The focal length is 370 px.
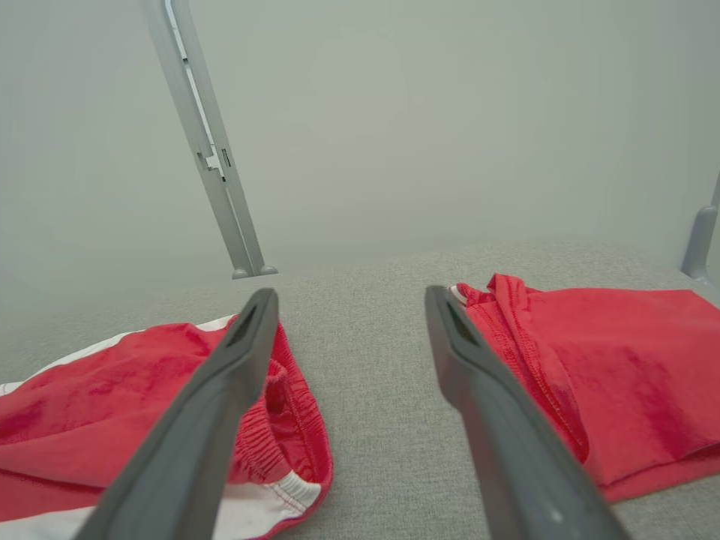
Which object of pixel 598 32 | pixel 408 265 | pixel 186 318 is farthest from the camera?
pixel 598 32

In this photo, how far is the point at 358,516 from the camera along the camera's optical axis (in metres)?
0.210

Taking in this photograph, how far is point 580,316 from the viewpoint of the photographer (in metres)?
0.278

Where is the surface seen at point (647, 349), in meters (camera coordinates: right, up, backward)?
(0.177, -0.049, -0.235)

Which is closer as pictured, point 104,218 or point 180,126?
point 180,126

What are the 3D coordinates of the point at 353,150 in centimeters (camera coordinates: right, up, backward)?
(-1.3, 23.1, -71.8)

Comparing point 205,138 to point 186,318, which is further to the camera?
point 205,138

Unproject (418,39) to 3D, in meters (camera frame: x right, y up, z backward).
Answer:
(0.101, 0.395, -0.635)

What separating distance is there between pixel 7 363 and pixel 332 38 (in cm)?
66.6

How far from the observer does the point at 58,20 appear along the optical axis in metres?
0.605

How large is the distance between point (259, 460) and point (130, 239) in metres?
0.788

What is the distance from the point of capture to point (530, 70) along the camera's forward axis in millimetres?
660

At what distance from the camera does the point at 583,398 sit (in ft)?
0.732

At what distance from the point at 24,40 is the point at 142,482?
93.2 cm

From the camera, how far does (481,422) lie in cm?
7.4

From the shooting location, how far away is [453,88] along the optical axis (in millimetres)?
671

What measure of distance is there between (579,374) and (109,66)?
0.848m

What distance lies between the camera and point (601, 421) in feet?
0.695

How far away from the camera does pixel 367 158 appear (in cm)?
72.6

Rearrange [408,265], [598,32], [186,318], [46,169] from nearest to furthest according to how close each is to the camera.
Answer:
1. [186,318]
2. [408,265]
3. [598,32]
4. [46,169]

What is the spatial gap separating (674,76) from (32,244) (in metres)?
1.358

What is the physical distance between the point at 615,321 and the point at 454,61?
0.553 meters

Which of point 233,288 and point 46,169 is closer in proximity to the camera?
point 233,288
